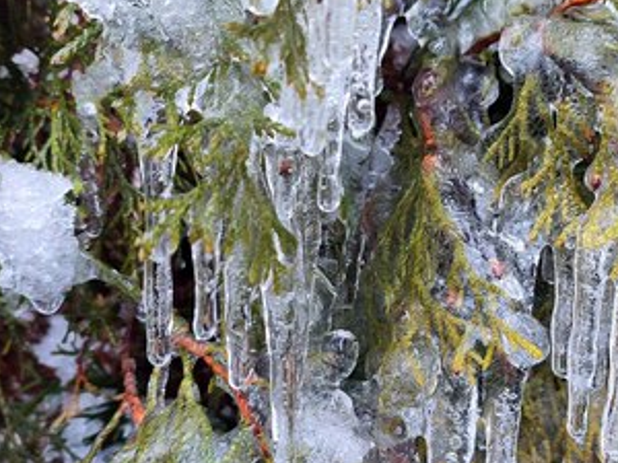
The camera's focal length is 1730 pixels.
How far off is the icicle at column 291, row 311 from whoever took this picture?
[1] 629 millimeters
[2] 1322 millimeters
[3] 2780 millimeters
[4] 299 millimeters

1

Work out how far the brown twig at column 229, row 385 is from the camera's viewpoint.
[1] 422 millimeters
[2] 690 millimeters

2

